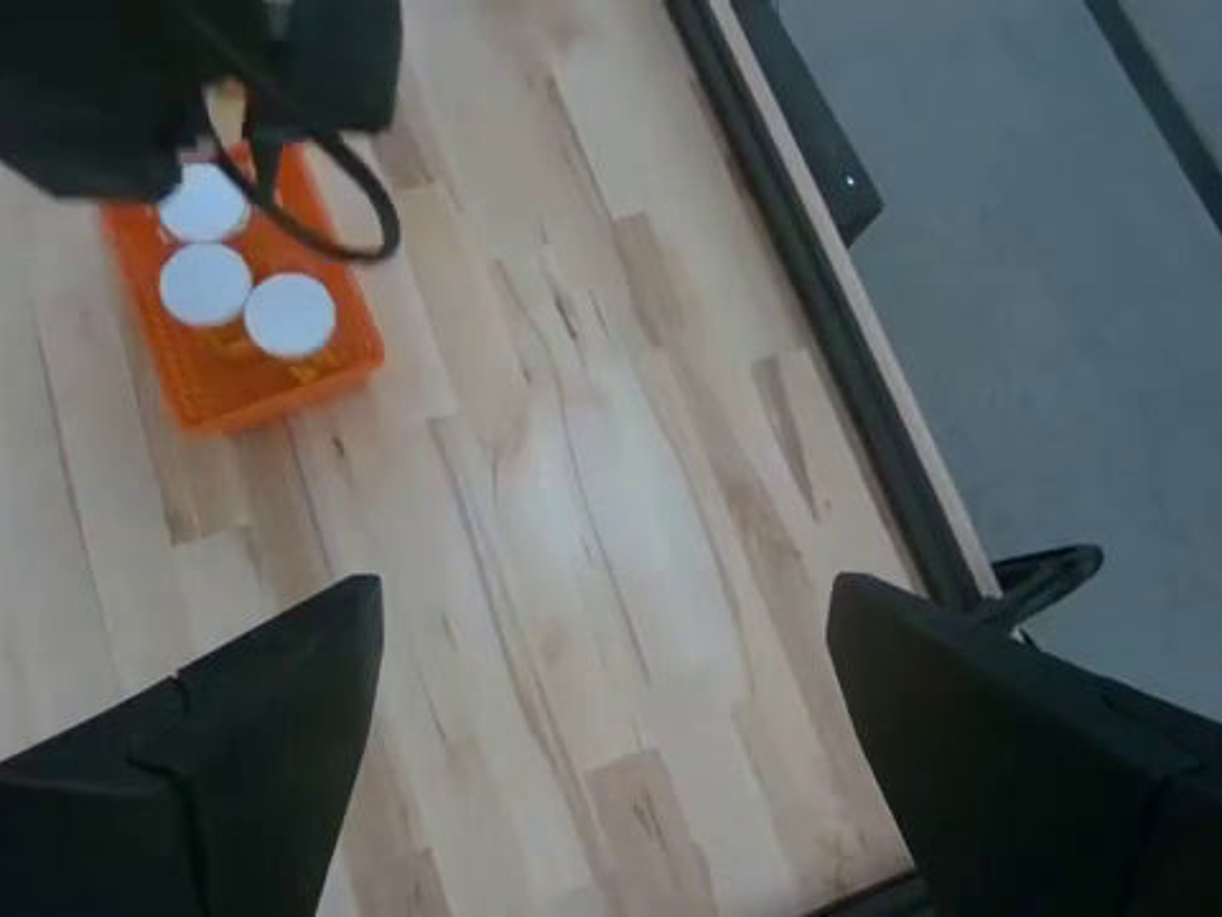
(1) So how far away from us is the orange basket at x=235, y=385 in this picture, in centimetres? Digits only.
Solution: 47.7
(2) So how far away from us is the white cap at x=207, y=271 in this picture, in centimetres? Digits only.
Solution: 42.4
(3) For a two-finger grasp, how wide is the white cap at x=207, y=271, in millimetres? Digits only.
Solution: 46
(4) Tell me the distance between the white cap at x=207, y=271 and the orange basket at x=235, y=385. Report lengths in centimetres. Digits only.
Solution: 7.6
